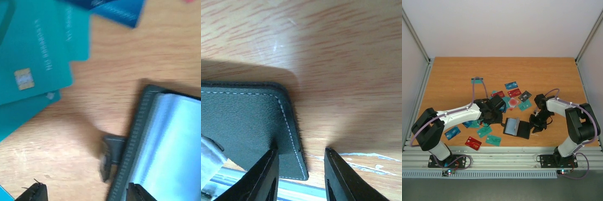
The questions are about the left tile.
teleop check: sideways distance from claw to the open card holder at (194, 155), in m?
=> Right: 0.080 m.
The open card holder at (194, 155): how far in front of the fingers, along the direction the hand points, in m?
=> 0.060 m.
